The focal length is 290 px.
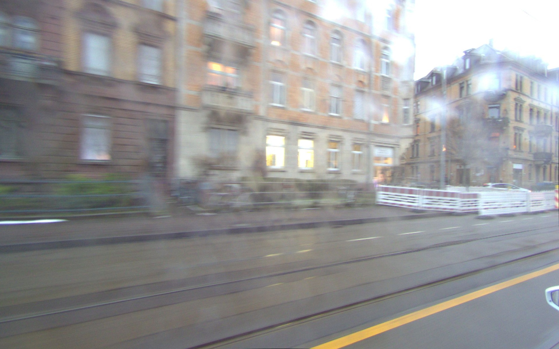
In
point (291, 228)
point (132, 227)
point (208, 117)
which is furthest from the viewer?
point (208, 117)

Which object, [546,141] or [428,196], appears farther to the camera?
[546,141]

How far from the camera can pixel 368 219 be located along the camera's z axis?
15.0m

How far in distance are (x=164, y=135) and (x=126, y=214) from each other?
9299 mm

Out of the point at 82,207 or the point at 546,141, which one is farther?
the point at 546,141

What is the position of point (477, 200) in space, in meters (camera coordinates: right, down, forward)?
(8.78, 1.03, 12.87)

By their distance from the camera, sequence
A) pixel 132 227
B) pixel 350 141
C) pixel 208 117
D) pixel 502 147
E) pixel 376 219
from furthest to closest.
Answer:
1. pixel 502 147
2. pixel 350 141
3. pixel 208 117
4. pixel 376 219
5. pixel 132 227

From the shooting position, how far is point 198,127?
53.4 feet

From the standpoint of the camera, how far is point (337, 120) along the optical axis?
2158 cm

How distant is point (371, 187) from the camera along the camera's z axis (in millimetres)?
14922

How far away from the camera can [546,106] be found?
41753mm

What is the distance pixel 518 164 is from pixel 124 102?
4465cm

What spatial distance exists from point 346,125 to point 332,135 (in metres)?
1.61

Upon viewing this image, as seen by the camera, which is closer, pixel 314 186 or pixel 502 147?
pixel 314 186

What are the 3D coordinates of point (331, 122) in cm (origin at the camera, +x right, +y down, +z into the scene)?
(374, -384, 2136)

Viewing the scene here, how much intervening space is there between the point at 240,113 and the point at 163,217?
8.95 meters

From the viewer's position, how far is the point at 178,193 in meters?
14.8

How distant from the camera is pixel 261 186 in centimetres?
1289

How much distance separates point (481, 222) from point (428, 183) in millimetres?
3599

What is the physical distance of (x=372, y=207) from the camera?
14.8 m

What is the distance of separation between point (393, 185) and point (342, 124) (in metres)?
8.69

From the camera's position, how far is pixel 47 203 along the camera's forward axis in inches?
411

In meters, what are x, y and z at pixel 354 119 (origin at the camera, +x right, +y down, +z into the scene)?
(5.71, -4.32, 22.51)
